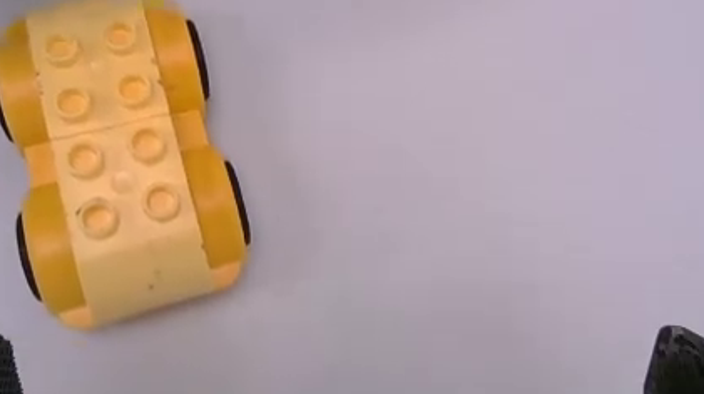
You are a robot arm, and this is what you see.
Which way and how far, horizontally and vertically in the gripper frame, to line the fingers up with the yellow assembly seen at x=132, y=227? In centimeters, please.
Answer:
Move the gripper 5.0 cm left and 2.3 cm down.
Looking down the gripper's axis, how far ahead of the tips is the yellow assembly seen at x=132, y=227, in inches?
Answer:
2.7 in from the fingertips.
